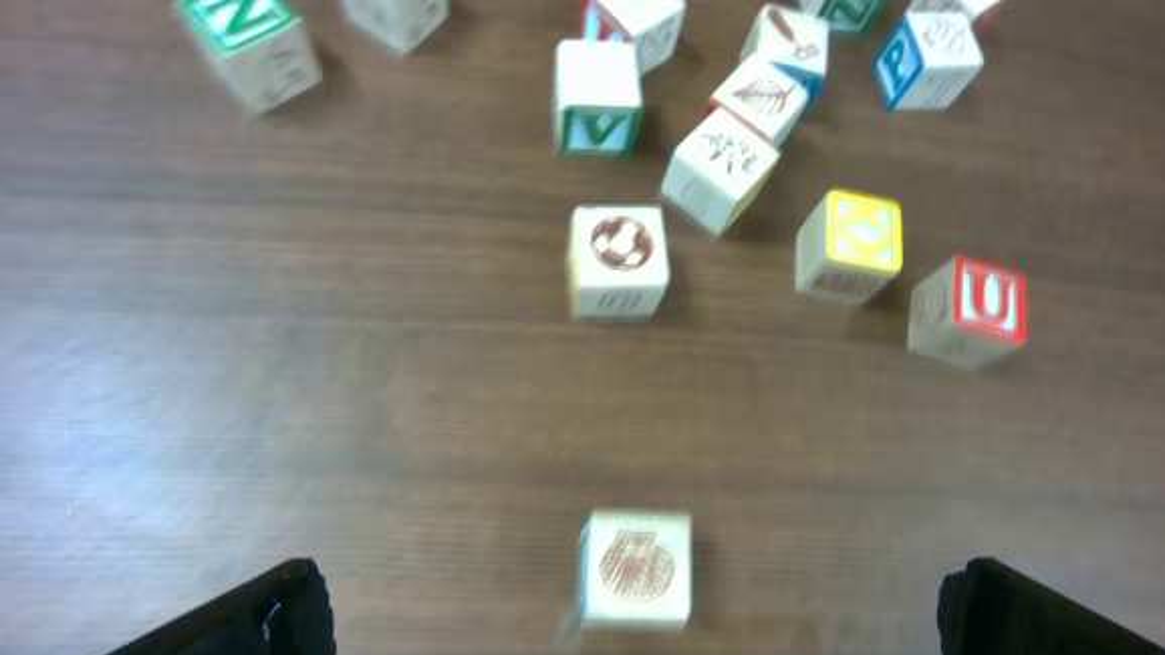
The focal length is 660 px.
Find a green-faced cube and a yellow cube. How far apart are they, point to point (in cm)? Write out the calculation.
Green-faced cube: pixel (597, 79), depth ≈ 24.2 cm
Yellow cube: pixel (849, 234), depth ≈ 23.7 cm
Difference across the image ≈ 10.9 cm
Depth difference = 24.2 - 23.7 = 0.5 cm
Distance = sqrt(difference across the image^2 + depth difference^2) = sqrt(10.9^2 + 0.5^2) = 10.9 cm
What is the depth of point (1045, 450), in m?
0.26
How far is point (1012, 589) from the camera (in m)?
0.08
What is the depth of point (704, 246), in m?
0.26
